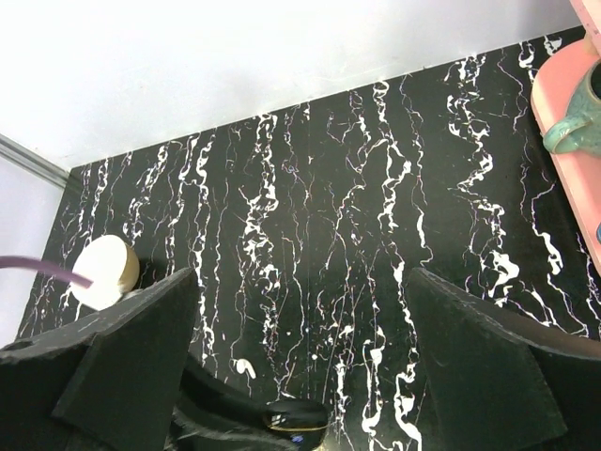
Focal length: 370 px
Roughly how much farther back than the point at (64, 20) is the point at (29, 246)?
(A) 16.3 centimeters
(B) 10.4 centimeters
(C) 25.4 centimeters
(C) 25.4 centimeters
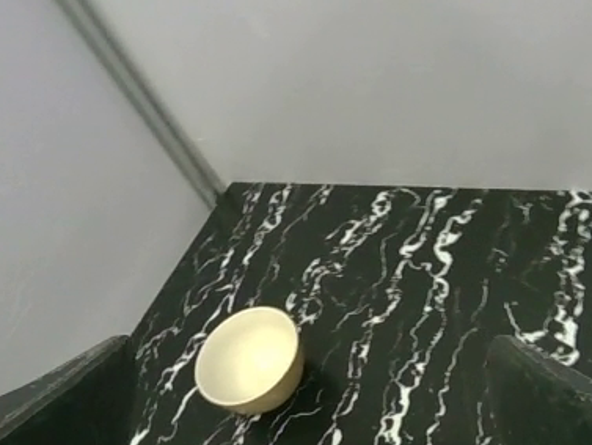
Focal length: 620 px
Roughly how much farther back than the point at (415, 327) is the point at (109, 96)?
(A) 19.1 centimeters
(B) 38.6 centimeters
(A) 19.1 centimeters
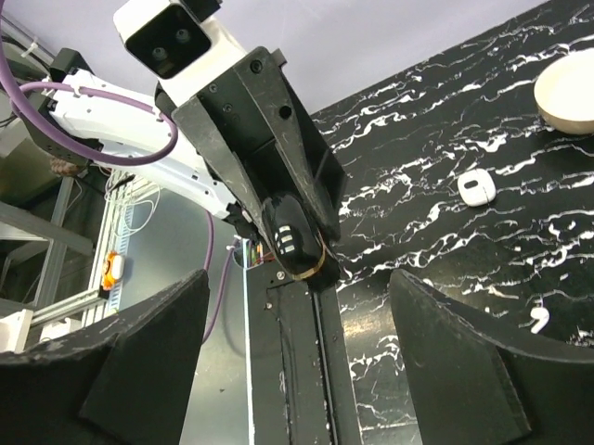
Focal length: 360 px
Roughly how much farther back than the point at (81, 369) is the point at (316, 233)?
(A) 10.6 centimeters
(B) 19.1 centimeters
(A) 10.6 centimeters
